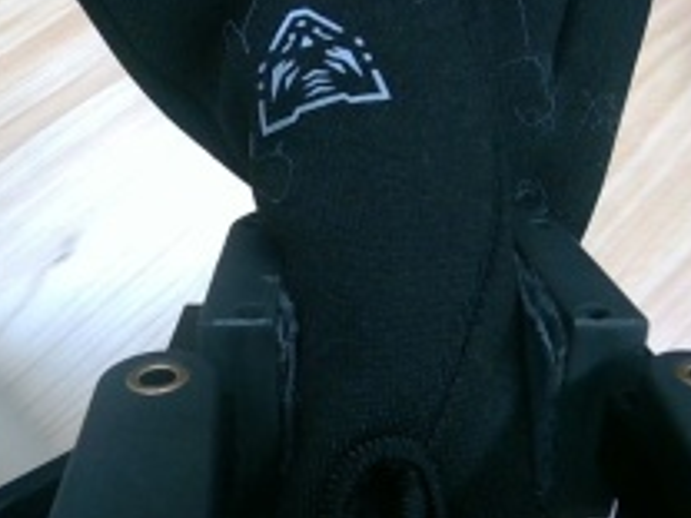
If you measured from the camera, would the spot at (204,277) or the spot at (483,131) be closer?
spot at (483,131)
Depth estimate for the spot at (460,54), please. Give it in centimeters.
10.0
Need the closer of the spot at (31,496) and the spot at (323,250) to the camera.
spot at (31,496)
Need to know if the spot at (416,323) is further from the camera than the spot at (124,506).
yes
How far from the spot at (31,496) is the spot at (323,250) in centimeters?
4.4
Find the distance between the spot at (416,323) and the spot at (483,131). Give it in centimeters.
2.9
